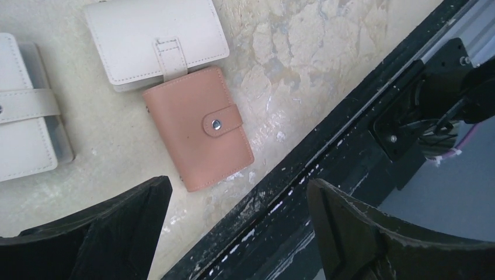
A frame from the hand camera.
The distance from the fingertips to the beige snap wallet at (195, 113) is 11 cm.
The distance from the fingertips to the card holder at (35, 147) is 17 cm.
